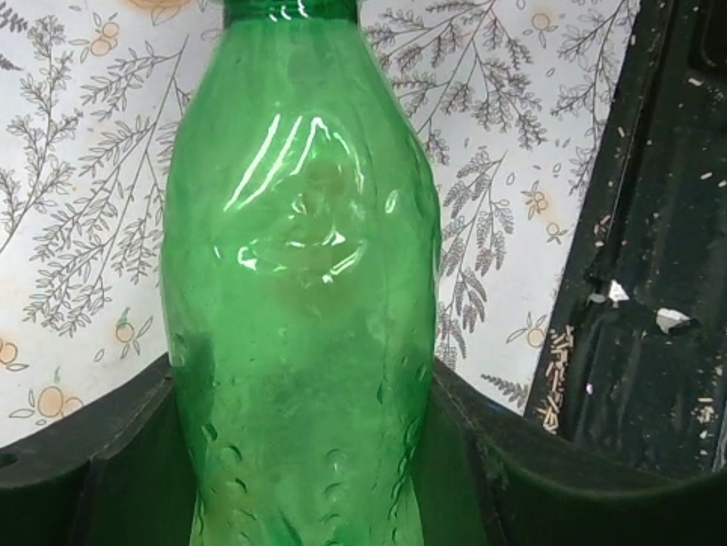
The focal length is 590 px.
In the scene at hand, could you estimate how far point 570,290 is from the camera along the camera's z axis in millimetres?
285

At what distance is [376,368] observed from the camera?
0.10 m

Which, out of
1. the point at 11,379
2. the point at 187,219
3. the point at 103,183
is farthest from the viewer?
the point at 103,183

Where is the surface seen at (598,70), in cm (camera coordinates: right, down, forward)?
(11.6, -10.1, 30.5)

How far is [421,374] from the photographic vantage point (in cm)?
11.2

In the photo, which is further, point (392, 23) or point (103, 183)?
point (392, 23)

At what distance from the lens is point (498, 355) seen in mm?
270

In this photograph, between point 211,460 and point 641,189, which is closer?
point 211,460

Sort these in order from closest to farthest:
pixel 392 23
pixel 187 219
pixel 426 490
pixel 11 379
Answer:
pixel 187 219 < pixel 426 490 < pixel 11 379 < pixel 392 23

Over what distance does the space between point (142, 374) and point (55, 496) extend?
0.184 feet

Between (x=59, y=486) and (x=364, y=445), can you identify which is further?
(x=364, y=445)

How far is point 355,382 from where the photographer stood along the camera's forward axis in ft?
0.33

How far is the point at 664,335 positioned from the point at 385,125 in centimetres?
23.4

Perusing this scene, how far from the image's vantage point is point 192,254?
9.7cm

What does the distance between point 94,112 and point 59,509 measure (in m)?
0.25

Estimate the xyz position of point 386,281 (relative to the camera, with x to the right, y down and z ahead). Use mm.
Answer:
(4, 1, 99)

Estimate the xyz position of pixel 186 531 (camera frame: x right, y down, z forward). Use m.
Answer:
(-0.037, 0.054, 0.118)

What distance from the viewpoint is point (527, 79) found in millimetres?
300

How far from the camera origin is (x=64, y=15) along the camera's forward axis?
0.28 meters

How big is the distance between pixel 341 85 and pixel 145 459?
0.07m

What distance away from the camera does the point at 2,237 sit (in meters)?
0.26

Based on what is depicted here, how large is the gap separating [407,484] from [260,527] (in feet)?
0.10

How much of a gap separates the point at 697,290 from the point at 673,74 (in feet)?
0.36
